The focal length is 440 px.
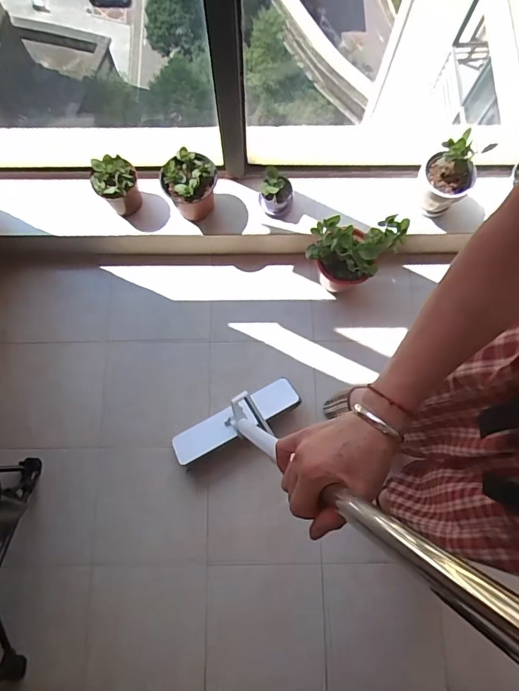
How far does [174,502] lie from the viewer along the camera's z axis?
46.13 inches

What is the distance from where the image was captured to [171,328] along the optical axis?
128.8 cm

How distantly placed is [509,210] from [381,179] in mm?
1006

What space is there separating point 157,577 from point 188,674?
23.7 cm

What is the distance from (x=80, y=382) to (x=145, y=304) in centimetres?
29.0

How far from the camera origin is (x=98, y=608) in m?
1.113

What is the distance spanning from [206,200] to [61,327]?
0.559 m

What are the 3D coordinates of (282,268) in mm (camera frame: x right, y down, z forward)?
(69, -231, 1309)

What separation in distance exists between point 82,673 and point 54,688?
0.221 ft

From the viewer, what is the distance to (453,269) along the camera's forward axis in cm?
35.3

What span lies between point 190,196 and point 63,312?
51.7cm

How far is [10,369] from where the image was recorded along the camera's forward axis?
1240 mm

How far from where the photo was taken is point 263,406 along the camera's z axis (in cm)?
115.9

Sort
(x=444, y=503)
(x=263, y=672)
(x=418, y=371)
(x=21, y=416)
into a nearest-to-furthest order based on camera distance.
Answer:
(x=418, y=371)
(x=444, y=503)
(x=263, y=672)
(x=21, y=416)

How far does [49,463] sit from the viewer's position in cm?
117.8

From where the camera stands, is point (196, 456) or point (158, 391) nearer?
point (196, 456)

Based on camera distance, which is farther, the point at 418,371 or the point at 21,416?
the point at 21,416

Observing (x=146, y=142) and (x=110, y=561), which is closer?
(x=110, y=561)

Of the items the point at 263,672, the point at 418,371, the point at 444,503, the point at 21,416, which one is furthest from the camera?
the point at 21,416

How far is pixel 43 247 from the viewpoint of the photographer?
122.4cm

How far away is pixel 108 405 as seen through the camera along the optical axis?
1.246 metres

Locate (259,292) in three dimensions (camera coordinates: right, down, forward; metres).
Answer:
(-0.001, -0.159, 1.310)

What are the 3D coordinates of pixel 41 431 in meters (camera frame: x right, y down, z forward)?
(-0.597, 0.236, 1.207)
